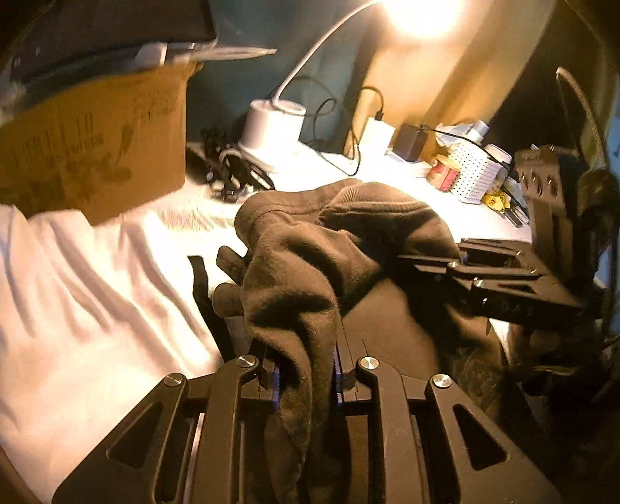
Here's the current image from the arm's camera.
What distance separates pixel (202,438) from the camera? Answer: Depth: 1.6 in.
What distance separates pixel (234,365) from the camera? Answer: Depth: 2.9 in.
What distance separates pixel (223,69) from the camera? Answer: Depth: 8.3 in.
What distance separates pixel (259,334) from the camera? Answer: Depth: 3.2 in.
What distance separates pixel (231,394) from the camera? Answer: Depth: 2.3 in.
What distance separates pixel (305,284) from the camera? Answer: Depth: 3.3 in.
